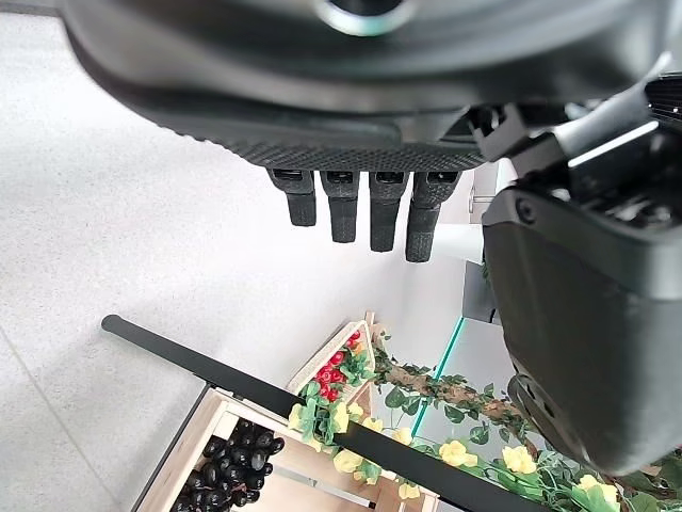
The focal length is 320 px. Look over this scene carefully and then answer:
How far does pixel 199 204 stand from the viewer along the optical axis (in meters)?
0.736

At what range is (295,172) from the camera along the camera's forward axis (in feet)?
0.390

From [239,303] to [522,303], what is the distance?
0.890 metres

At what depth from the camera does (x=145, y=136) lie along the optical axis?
2.020 feet

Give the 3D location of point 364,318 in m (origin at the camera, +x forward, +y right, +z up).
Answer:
(1.403, 0.037, -0.220)

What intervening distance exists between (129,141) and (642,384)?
2.488 feet

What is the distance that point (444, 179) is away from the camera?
114 mm

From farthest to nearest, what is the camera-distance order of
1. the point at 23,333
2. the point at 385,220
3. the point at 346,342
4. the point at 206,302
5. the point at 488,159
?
the point at 346,342 > the point at 206,302 > the point at 23,333 > the point at 385,220 > the point at 488,159

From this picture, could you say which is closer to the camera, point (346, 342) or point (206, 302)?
point (206, 302)

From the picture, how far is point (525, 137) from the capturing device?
54 mm

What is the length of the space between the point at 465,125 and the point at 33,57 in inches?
27.75

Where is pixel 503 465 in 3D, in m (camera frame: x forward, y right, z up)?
(0.334, 0.152, -0.205)

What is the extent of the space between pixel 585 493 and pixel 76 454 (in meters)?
0.793

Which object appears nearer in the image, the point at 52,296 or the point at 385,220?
the point at 385,220

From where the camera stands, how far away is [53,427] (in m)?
0.552

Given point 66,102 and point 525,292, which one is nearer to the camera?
point 525,292

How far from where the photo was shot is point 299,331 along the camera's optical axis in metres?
1.120

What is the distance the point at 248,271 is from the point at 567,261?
89.7 cm

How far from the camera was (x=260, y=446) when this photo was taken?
408mm

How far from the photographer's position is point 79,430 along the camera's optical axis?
586 millimetres

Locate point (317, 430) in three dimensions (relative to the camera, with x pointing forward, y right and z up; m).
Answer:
(0.370, -0.045, -0.186)

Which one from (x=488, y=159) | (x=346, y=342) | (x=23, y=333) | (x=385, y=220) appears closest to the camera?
(x=488, y=159)

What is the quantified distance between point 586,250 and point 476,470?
1.133 feet
